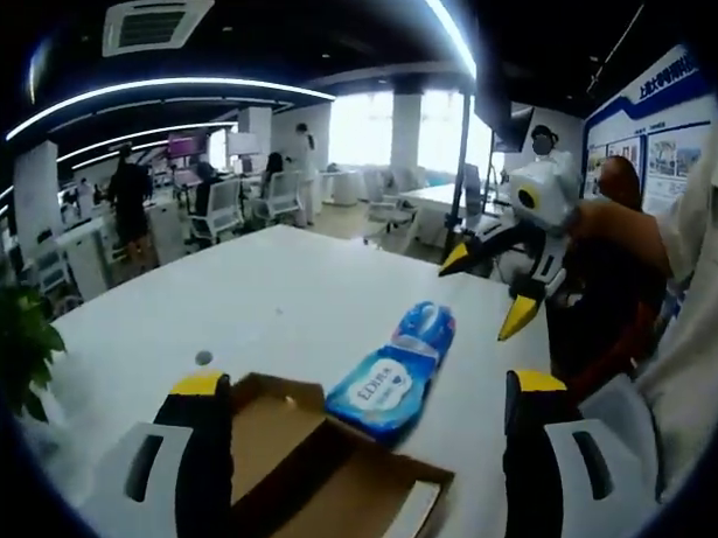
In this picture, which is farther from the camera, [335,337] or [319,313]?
[319,313]

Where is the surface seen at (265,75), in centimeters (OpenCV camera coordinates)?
(-179.8, -360.4, 330.9)

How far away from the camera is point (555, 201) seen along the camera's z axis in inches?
6.94

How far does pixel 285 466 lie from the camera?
181 mm

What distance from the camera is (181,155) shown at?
2174 mm

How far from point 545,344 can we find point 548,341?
0.02 metres

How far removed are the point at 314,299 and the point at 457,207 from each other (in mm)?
716

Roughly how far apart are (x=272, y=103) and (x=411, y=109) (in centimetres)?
333.4

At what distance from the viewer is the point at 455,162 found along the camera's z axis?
409.2 centimetres

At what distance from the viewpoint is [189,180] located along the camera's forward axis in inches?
91.56

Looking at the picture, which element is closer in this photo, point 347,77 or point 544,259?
point 544,259

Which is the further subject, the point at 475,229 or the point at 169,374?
the point at 475,229

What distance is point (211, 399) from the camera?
0.236 ft

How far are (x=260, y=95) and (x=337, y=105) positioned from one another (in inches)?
71.33

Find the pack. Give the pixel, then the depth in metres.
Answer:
(383, 391), 0.322 metres

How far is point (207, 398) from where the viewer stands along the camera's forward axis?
0.07m

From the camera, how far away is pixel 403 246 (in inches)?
104.85

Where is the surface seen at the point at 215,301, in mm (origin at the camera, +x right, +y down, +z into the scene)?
(-376, 86, 563)
